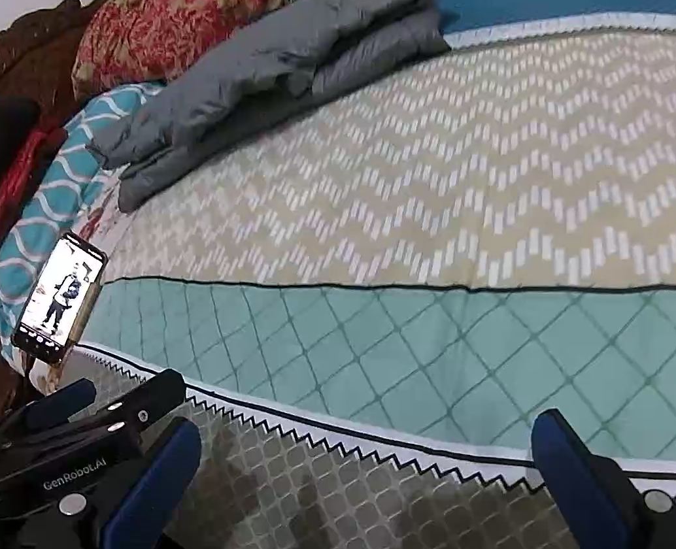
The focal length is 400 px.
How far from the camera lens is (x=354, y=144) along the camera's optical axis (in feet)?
1.065

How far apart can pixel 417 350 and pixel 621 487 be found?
0.129 m

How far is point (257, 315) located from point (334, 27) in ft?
0.950

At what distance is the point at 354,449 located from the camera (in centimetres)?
17.2

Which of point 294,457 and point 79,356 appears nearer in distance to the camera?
point 294,457

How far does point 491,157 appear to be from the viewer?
0.238 m

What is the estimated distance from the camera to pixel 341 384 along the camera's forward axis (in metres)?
0.197

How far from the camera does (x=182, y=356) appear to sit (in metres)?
0.269

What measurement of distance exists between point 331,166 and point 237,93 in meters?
0.127

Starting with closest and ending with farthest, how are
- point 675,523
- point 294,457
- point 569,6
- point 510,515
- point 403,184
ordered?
point 675,523 → point 510,515 → point 294,457 → point 403,184 → point 569,6

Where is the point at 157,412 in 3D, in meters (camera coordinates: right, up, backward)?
(-0.081, -0.059, -0.157)

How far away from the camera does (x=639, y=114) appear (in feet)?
0.627

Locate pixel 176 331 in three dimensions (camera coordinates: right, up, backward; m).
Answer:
(-0.125, -0.042, -0.289)

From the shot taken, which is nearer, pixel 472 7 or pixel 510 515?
pixel 510 515

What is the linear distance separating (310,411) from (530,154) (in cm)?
20.1

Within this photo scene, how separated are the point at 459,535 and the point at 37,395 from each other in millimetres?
735

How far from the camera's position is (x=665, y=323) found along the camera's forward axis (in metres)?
0.126

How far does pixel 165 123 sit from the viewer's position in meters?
0.419

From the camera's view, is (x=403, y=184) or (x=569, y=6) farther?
(x=569, y=6)

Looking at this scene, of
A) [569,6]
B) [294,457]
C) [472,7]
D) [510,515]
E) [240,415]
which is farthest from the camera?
[472,7]

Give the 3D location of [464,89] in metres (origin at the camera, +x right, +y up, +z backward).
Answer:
(0.103, 0.157, -0.299)

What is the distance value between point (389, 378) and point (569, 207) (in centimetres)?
13.1

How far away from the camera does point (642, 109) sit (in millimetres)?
191
